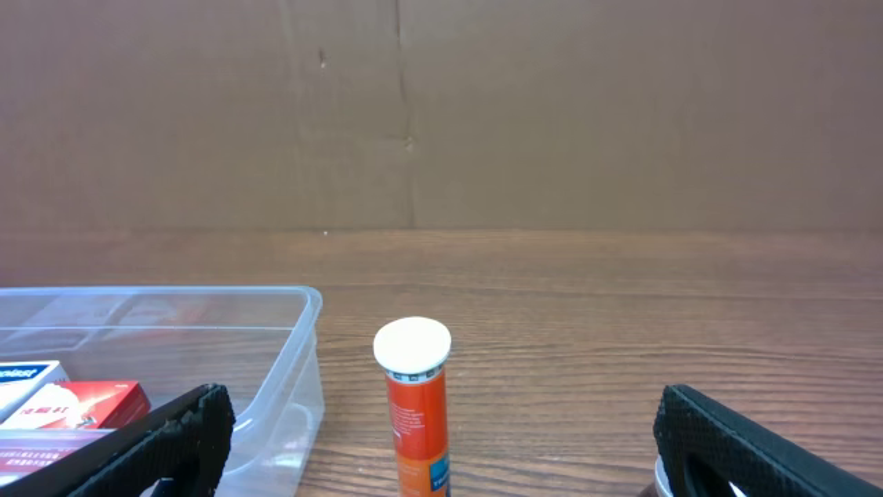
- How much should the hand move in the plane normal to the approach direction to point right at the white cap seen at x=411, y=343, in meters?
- 0.012 m left and 0.049 m down
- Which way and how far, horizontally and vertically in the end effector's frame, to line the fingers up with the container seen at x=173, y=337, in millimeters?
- 207 mm left and 137 mm down
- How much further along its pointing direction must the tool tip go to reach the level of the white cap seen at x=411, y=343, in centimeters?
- 9.0 cm
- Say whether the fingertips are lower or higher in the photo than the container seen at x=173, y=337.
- lower
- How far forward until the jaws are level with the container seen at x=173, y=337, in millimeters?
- 212 mm
